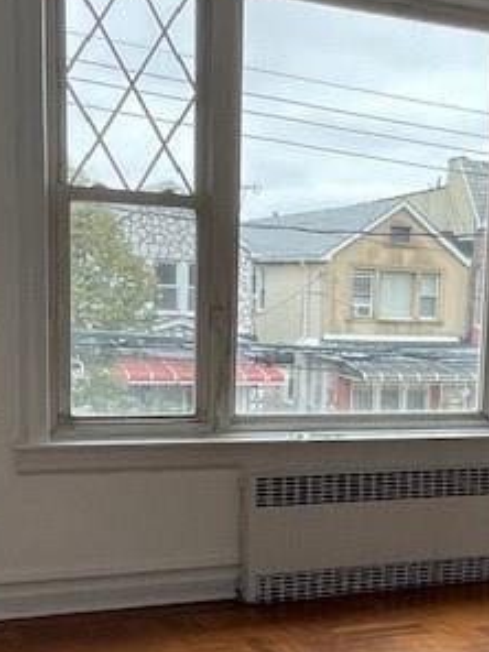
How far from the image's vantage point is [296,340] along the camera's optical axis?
4.32m

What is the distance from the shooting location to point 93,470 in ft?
12.9

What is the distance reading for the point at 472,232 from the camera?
182 inches

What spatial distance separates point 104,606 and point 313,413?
3.88ft

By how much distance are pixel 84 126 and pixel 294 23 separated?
984 mm

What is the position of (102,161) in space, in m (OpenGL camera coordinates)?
(-0.53, 0.61, -4.04)

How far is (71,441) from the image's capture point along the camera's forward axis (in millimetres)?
3931

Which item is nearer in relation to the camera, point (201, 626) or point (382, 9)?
point (201, 626)

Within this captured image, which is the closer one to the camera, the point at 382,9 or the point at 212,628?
the point at 212,628

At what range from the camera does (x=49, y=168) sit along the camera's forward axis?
13.0 feet

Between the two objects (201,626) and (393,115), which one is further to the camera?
(393,115)

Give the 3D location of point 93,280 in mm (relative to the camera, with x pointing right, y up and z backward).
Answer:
(-571, 164, -4025)

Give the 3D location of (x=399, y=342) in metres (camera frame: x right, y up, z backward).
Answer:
(0.69, -0.07, -4.48)

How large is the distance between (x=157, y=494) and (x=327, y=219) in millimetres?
1366

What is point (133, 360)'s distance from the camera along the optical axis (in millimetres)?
4086

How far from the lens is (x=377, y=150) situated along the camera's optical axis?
4.45 meters

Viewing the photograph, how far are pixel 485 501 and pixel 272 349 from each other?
1.18m

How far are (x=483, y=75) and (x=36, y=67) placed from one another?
1.96 metres

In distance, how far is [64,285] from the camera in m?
3.98

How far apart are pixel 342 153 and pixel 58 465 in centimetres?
176

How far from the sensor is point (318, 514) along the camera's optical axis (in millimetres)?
4121
